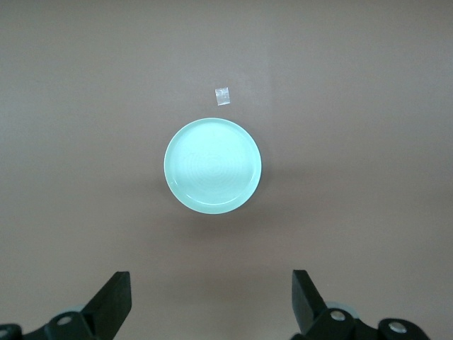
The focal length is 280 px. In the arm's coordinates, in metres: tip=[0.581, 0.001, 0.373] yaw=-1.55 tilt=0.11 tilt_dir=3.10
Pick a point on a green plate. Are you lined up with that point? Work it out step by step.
Green plate: at (213, 159)
Going straight down, the gripper lands at: (224, 166)
Error right in the image ≈ -0.022 m
Error up in the image ≈ 0.015 m
Image right, in the arm's axes = (cos(yaw), sin(yaw)) = (cos(-1.55), sin(-1.55)) = (0.021, -1.000)
Image up, in the arm's axes = (-sin(yaw), cos(yaw)) = (1.000, 0.021)
Move = error right × image right + error up × image up = -0.022 × (0.021, -1.000) + 0.015 × (1.000, 0.021) = (0.015, 0.022) m
New position = tip + move = (0.581, 0.001) + (0.015, 0.022) = (0.596, 0.023) m
Length of the move = √(0.015² + 0.022²) = 0.027 m
Lined up (within 0.02 m)? 0.027 ≥ 0.02, so no
